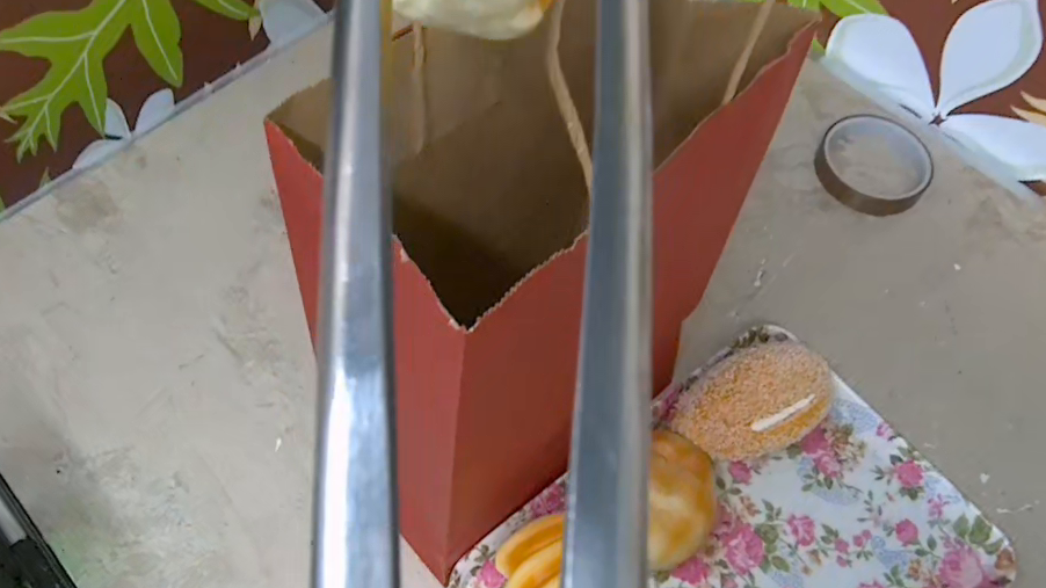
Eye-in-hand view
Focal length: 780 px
What's the range from the camera to the small bun at (760, 398)?
48.1 cm
Determine the length of the small bun at (760, 398).
10.0 cm
Between the floral tray at (852, 567) and the small bun at (760, 398), what's the distance?
11.3 cm
